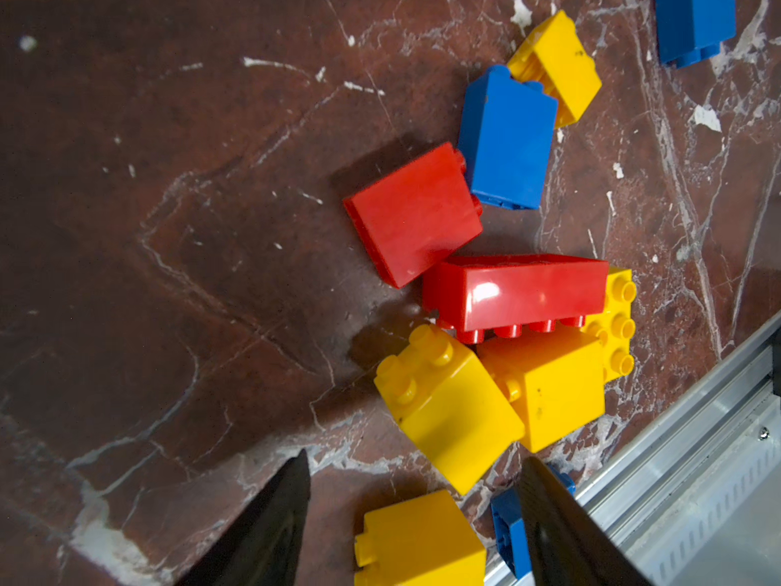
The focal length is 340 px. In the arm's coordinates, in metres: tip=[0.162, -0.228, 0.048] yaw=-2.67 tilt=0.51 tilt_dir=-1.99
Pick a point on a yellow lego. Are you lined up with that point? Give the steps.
Yellow lego: at (450, 408)
Going straight down, the gripper lands at: (366, 406)
Error right in the picture: about 0.019 m
Error up in the picture: about 0.011 m
Picture right, in the arm's axes = (cos(yaw), sin(yaw)) = (cos(-2.67), sin(-2.67)) = (-0.891, -0.454)
Picture up, in the arm's axes = (-sin(yaw), cos(yaw)) = (0.454, -0.891)
Move = error right * picture right + error up * picture up = 0.019 * (-0.891, -0.454) + 0.011 * (0.454, -0.891) = (-0.012, -0.018) m
Goal = tip + move = (0.162, -0.228) + (-0.012, -0.018) = (0.150, -0.246) m
Distance to move = sqrt((-0.012)^2 + (-0.018)^2) = 0.022 m
Lined up (within 0.02 m)? 0.022 >= 0.02, so no
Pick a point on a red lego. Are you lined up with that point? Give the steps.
Red lego: at (501, 294)
Going straight down, the gripper lands at: (366, 406)
Error right in the picture: about 0.036 m
Error up in the picture: about 0.044 m
Picture right, in the arm's axes = (cos(yaw), sin(yaw)) = (cos(-2.67), sin(-2.67)) = (-0.891, -0.454)
Picture up, in the arm's axes = (-sin(yaw), cos(yaw)) = (0.454, -0.891)
Move = error right * picture right + error up * picture up = 0.036 * (-0.891, -0.454) + 0.044 * (0.454, -0.891) = (-0.012, -0.056) m
Goal = tip + move = (0.162, -0.228) + (-0.012, -0.056) = (0.150, -0.284) m
Distance to move = sqrt((-0.012)^2 + (-0.056)^2) = 0.057 m
Lined up (within 0.02 m)? 0.057 >= 0.02, so no
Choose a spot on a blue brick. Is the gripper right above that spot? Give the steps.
Blue brick: at (507, 110)
Going straight down, the gripper lands at: (366, 406)
Error right in the picture: about 0.048 m
Error up in the picture: about 0.102 m
Picture right, in the arm's axes = (cos(yaw), sin(yaw)) = (cos(-2.67), sin(-2.67)) = (-0.891, -0.454)
Picture up, in the arm's axes = (-sin(yaw), cos(yaw)) = (0.454, -0.891)
Move = error right * picture right + error up * picture up = 0.048 * (-0.891, -0.454) + 0.102 * (0.454, -0.891) = (0.004, -0.113) m
Goal = tip + move = (0.162, -0.228) + (0.004, -0.113) = (0.166, -0.341) m
Distance to move = sqrt(0.004^2 + (-0.113)^2) = 0.113 m
Lined up (within 0.02 m)? 0.113 >= 0.02, so no
